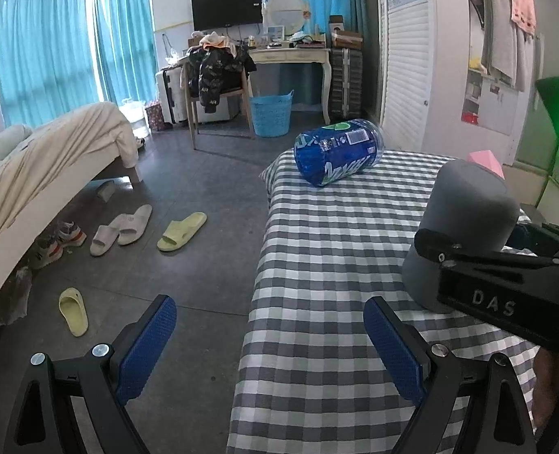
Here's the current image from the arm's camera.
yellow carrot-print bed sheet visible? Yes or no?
no
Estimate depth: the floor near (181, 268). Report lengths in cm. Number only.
87.4
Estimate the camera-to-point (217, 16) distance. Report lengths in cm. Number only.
179.3
